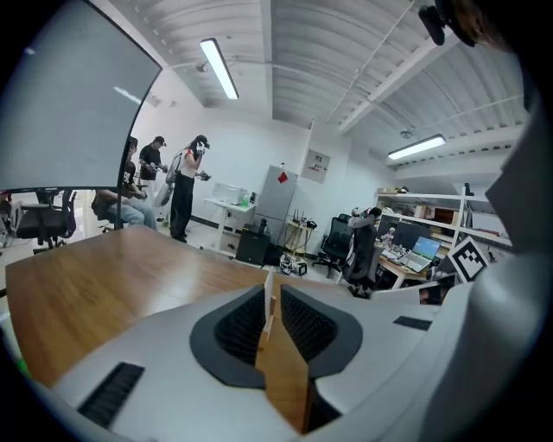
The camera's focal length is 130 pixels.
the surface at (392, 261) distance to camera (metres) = 1.18
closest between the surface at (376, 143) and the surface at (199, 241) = surface at (199, 241)
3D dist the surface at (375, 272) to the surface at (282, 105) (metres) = 3.39
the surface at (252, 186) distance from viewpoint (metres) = 2.76
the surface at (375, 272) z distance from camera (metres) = 1.21
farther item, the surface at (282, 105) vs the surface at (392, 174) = surface at (392, 174)
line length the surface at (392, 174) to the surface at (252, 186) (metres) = 3.86
